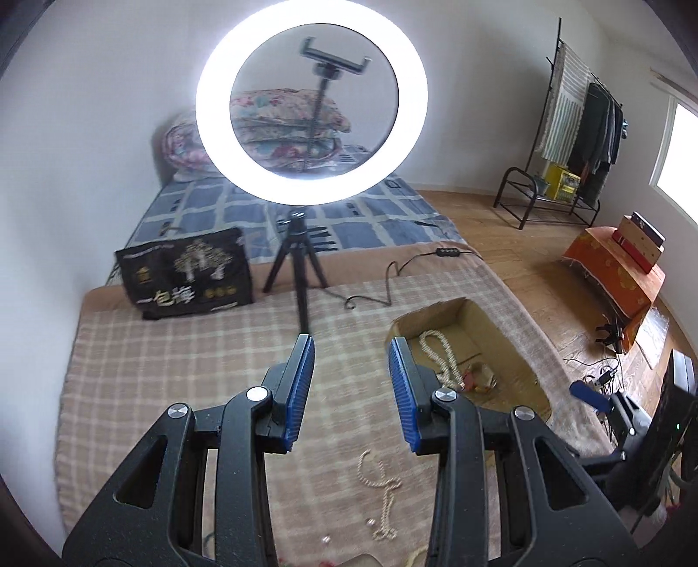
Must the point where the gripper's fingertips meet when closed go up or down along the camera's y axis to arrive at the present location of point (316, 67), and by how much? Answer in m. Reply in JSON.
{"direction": "up", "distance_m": 0.247}

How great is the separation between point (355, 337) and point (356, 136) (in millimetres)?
1390

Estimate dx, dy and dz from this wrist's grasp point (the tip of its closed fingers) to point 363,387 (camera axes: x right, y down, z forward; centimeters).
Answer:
(2.0, 12.9, 23.6)

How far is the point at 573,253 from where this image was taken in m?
1.270

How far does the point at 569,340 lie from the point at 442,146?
1451mm

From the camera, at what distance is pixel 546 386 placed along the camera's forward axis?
0.371 m

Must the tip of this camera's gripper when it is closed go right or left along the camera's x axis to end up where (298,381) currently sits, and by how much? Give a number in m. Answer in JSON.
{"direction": "left", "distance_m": 0.017}

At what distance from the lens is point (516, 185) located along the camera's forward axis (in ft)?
5.392

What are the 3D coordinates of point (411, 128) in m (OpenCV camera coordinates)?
(0.073, -0.175, 0.282)

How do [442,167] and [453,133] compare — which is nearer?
[453,133]

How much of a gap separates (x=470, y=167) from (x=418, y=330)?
1844 mm

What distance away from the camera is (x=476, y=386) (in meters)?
0.349

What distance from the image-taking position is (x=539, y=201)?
2045 millimetres

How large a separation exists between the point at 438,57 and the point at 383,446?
1.854m

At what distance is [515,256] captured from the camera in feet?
4.394

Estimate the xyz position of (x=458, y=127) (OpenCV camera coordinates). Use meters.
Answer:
(0.756, -1.027, 1.558)

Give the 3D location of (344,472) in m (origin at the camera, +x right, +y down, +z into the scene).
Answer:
(-0.006, 0.245, 0.268)

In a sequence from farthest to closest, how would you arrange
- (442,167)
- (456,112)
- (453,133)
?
(442,167) > (453,133) > (456,112)

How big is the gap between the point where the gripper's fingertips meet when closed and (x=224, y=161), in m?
0.245

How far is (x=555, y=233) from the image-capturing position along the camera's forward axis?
1744 mm

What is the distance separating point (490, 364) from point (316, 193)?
392 mm

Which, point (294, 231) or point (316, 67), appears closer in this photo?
point (316, 67)

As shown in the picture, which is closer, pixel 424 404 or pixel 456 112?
pixel 424 404

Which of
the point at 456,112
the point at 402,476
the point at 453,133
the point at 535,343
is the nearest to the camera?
the point at 402,476

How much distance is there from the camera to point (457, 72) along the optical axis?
4.152ft

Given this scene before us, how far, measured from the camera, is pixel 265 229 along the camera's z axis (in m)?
0.673

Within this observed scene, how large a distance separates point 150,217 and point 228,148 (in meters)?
0.687
